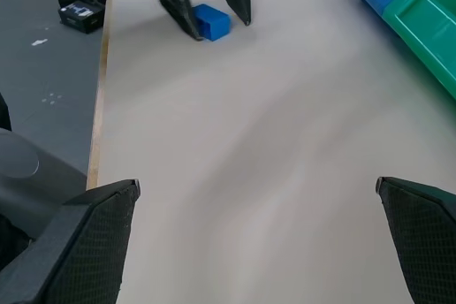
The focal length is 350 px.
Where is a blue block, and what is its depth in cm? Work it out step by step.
Location: (214, 24)
Edge pixels: (208, 5), (219, 37)
Apparent span = √((219 - 208)² + (37 - 5)²) = 34 px
Actual span ≈ 2.8 cm
Depth = focal length × actual span / apparent span = 350 × 2.8 / 34 = 28.8 cm
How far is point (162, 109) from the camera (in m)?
0.232
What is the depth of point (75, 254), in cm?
6.3
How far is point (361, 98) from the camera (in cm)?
23.0
